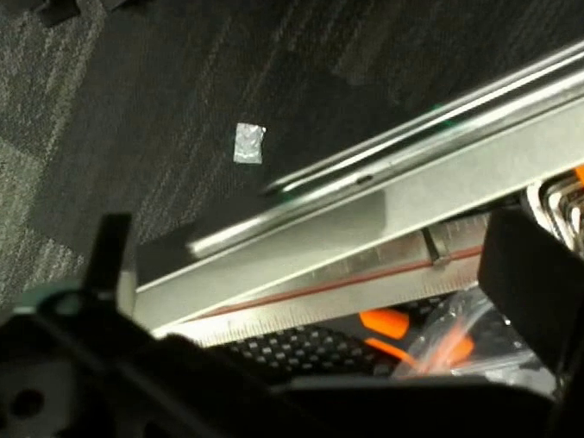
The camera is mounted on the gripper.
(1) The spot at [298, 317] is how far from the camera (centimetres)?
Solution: 25.1 cm
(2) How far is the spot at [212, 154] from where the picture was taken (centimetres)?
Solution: 107.6 cm
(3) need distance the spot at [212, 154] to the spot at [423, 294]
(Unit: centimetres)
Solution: 86.3 cm
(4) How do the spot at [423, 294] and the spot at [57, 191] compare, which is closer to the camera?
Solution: the spot at [423, 294]
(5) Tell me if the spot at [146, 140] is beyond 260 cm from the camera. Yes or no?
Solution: no
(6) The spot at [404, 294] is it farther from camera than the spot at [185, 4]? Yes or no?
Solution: no
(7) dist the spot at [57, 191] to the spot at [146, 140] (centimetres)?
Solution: 20.9 cm
